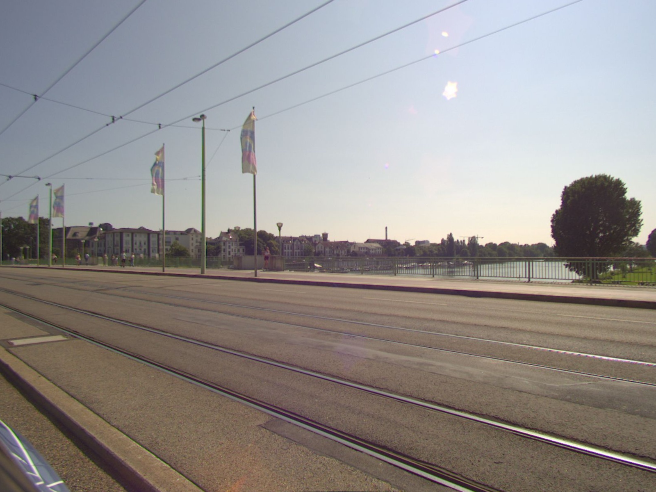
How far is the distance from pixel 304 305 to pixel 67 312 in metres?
6.01

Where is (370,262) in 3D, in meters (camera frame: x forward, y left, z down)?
(24.43, -2.55, 0.95)

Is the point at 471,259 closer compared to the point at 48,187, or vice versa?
the point at 471,259

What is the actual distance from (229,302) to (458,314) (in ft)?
20.8

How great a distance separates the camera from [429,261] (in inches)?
850

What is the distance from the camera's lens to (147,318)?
914cm

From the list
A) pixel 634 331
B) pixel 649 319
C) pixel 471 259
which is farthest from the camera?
pixel 471 259

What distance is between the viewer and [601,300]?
11.8m

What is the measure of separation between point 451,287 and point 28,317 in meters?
13.3

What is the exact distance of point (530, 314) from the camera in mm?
9651

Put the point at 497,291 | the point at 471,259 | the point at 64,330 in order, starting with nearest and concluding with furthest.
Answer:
the point at 64,330, the point at 497,291, the point at 471,259

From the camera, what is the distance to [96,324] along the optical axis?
334 inches

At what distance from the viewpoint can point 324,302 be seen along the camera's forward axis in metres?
12.7

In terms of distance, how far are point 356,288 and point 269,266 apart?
13.5 meters

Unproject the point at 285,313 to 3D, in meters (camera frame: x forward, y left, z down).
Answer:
(9.80, 1.01, 1.55)

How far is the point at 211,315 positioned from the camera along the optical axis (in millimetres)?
9495

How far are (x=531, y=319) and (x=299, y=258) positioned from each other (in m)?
20.6

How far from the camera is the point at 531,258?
1798 centimetres

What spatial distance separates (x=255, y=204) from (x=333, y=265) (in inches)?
245

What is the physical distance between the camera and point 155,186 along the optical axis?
105 ft

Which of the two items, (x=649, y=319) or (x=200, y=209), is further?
(x=200, y=209)

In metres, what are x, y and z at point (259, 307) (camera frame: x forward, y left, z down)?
(10.76, 1.77, 1.56)

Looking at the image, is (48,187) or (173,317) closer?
(173,317)
